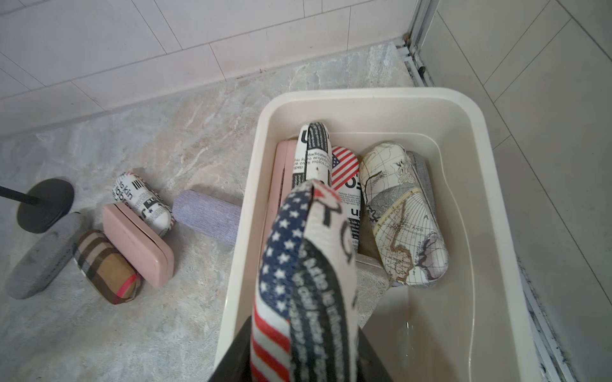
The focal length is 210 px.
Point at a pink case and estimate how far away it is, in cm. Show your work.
Position in the image: (141, 245)
Edge pixels: (104, 206), (170, 277)
Size in the image = √((170 − 104)² + (277 − 206)²) = 97 px
Real size ≈ 16.9 cm
Depth = focal length × real size / size in the image = 210 × 16.9 / 97 = 36.6 cm
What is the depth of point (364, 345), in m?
0.065
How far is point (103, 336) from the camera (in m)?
0.368
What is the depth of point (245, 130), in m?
0.477
